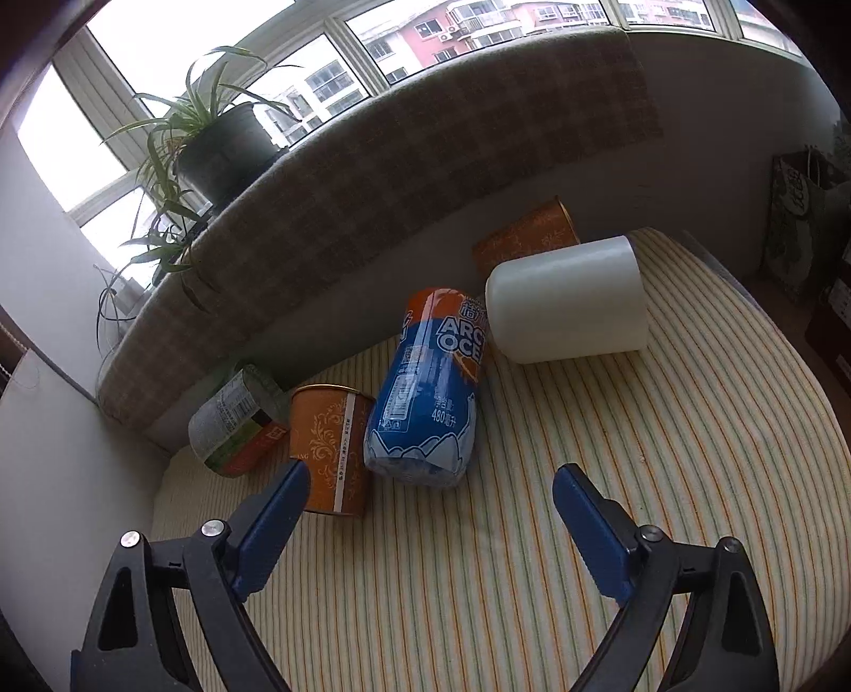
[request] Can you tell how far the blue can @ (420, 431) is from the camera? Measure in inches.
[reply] about 6.8 inches
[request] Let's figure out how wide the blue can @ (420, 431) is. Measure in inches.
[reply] about 2.2 inches
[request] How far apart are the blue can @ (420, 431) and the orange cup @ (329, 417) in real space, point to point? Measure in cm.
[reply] about 7.4 centimetres
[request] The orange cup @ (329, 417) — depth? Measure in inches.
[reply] about 8.4 inches
